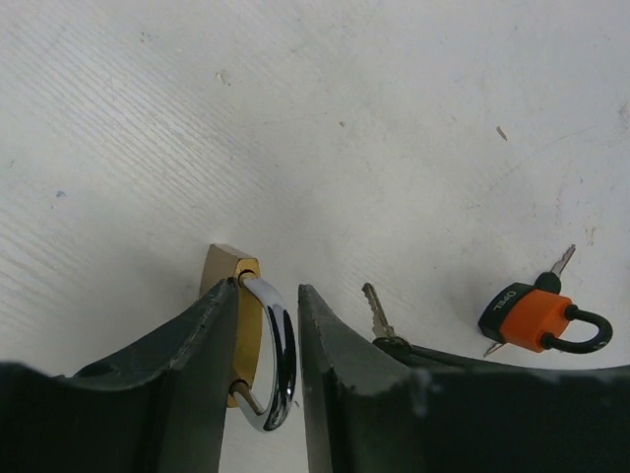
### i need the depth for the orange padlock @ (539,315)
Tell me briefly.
Estimated at 28.4 centimeters.

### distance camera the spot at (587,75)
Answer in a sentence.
I'd say 33.2 centimeters.

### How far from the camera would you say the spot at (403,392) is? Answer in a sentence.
It's roughly 3.4 centimeters from the lens.

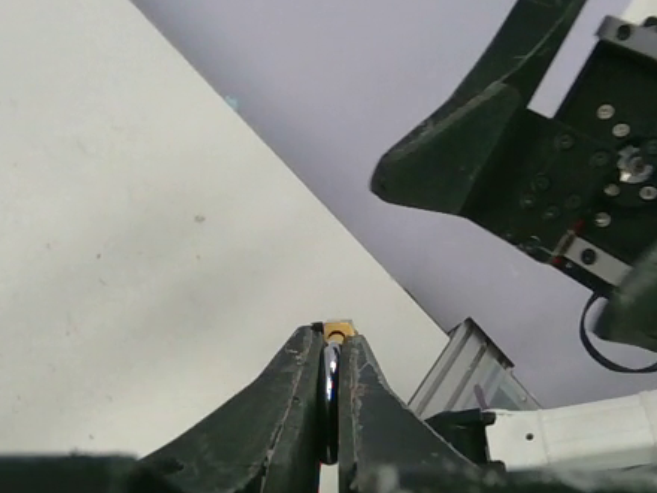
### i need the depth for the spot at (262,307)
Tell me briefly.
Estimated at 71.0 centimeters.

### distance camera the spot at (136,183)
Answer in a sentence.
I'd say 71.2 centimeters.

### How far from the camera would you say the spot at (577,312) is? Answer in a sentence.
It's roughly 80.6 centimeters from the lens.

